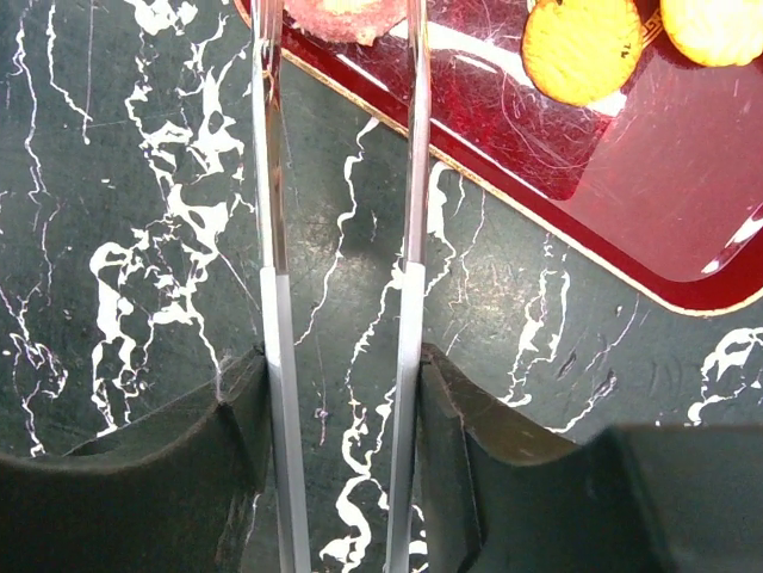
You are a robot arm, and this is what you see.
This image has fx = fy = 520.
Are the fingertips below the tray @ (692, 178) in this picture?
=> yes
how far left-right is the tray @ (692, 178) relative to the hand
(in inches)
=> 5.4 inches to the right
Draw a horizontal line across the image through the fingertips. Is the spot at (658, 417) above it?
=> no
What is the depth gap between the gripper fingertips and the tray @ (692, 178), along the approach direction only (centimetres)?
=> 8.3 centimetres
